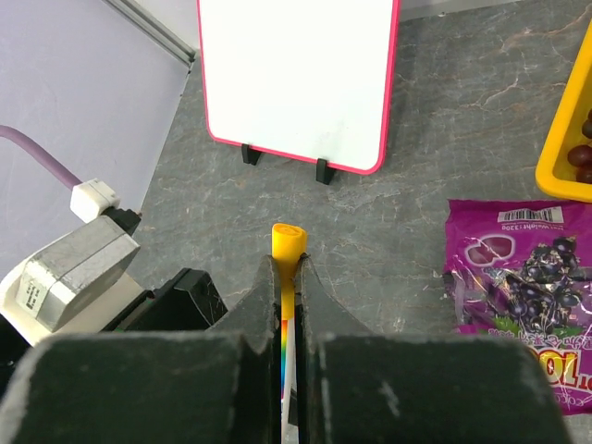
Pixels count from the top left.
Q1. Find the distance between the spot at <404, 42> and the camera.
Options: 876 millimeters | 485 millimeters
A1. 485 millimeters

Q2. The spot at <174, 305> — depth?
Options: 212 millimeters | 328 millimeters
A2. 212 millimeters

Q3. Measured from the camera, is the spot at <43, 206> farther than the spot at <342, 129>?
Options: Yes | No
A3. Yes

Q4. Distance of the spot at <218, 115> from the lens?
Options: 594 millimeters | 306 millimeters
A4. 594 millimeters

Q5. The spot at <166, 287> or the spot at <406, 18>, which one's closer?
Options: the spot at <166, 287> | the spot at <406, 18>
A5. the spot at <166, 287>

Q6. how far is it the spot at <404, 42> to the spot at <406, 18>
Options: 20 millimeters | 39 millimeters | 75 millimeters
A6. 39 millimeters

